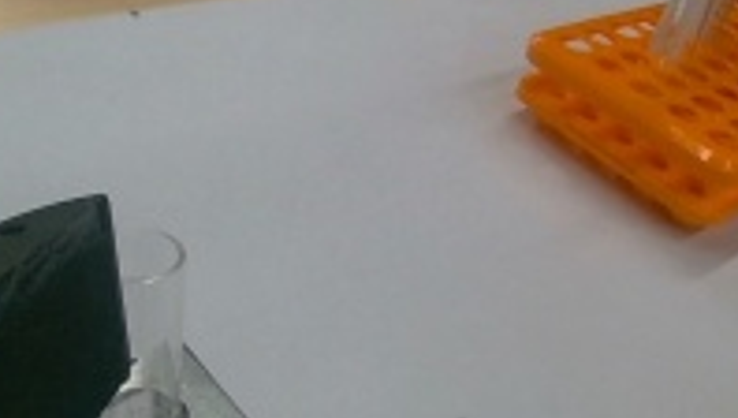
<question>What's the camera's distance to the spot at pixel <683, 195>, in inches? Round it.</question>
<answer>14</answer>
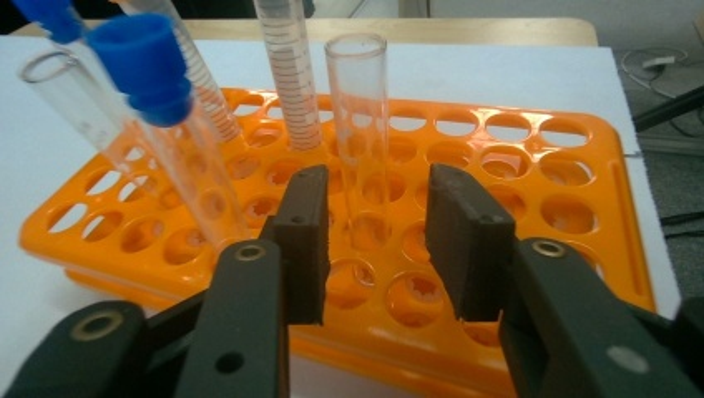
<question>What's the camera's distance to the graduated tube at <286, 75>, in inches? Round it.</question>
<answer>6</answer>
